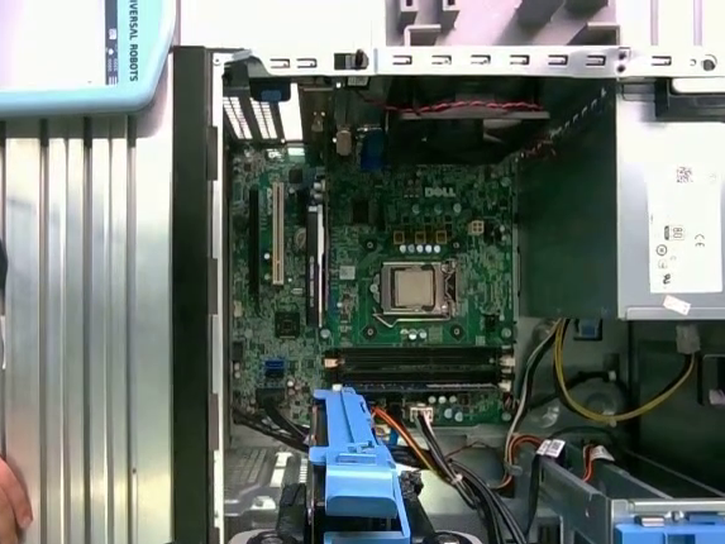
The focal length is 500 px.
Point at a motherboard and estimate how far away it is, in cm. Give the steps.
Location: (372, 285)
Opposite edges: (230, 283), (512, 288)
Apparent size = sqrt((512 - 230)**2 + (288 - 283)**2) = 282 px
Actual size ~ 24.4 cm
Depth = focal length * actual size / apparent size = 500 * 24.4 / 282 = 43.3 cm
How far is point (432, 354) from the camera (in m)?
0.428
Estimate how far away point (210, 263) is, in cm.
28.0
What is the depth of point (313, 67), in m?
0.277
